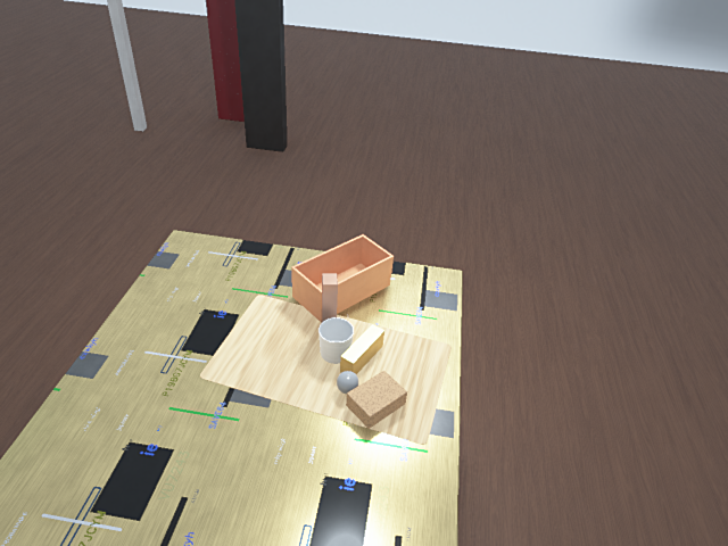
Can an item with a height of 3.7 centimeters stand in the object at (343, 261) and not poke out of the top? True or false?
True.
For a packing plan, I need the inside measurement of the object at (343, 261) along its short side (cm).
9.7
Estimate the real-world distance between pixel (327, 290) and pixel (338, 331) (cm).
10.1
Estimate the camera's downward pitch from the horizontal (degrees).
39
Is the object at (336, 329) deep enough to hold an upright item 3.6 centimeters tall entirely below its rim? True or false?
True.
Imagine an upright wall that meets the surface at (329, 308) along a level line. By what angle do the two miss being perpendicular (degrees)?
90
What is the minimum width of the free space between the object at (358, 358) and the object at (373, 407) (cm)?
4.1
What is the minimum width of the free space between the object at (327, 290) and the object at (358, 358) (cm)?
6.7
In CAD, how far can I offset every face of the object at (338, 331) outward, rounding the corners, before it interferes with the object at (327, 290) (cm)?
1.4
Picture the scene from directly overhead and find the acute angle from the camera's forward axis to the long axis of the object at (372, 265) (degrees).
46
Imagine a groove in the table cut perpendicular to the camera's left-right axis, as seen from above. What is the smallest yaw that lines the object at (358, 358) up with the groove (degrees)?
31
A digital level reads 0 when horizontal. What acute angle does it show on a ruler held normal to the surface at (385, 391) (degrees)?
90
